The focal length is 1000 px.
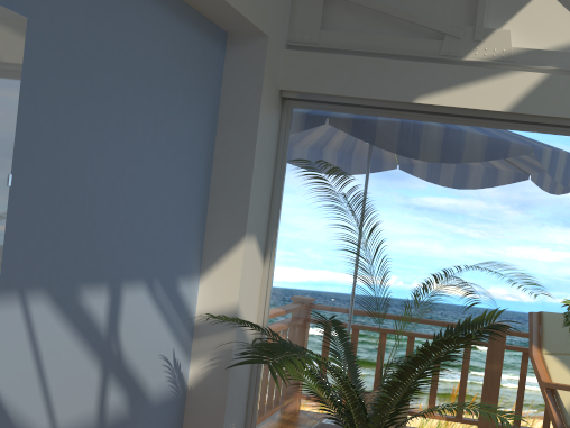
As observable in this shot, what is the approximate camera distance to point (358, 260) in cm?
502

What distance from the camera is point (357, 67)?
4931 millimetres

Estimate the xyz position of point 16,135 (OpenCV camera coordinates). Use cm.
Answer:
(-78, -23, 298)

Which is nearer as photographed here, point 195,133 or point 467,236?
point 195,133

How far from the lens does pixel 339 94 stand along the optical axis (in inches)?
195

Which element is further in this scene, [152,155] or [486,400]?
[486,400]

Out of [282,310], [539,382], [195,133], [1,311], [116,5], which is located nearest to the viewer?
[1,311]

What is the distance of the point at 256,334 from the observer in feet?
16.8

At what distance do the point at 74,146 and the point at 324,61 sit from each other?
1925 mm

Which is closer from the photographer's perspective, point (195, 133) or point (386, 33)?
point (195, 133)

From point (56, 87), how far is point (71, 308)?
2.51 ft

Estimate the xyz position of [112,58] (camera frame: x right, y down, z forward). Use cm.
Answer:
(-60, -54, 357)

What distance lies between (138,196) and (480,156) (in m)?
1.83

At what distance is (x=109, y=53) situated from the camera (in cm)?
354

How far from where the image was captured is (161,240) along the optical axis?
4217 mm

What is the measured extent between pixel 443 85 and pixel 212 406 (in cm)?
190

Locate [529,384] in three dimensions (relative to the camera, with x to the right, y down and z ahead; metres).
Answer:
(1.20, 0.84, 4.80)

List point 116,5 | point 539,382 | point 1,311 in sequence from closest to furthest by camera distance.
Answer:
point 1,311 < point 116,5 < point 539,382

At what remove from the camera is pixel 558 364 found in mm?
4773

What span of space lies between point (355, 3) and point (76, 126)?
2104 millimetres

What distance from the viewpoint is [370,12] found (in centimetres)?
503

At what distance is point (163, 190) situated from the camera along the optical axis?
4.18 m

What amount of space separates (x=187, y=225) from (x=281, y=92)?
94 centimetres
